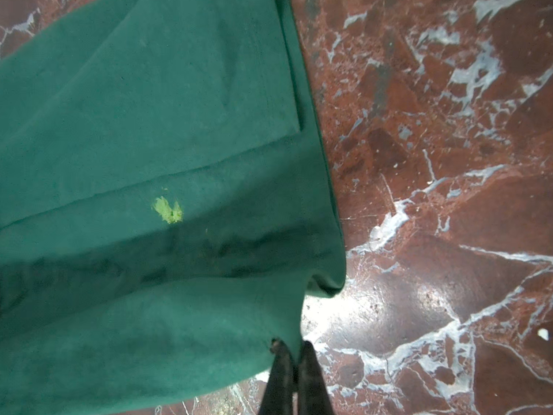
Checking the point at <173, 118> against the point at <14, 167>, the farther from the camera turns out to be the point at <14, 167>.
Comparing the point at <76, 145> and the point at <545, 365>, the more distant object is the point at <76, 145>.
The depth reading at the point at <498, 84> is 5.3 in.
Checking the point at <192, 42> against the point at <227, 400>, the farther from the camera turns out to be the point at <227, 400>.
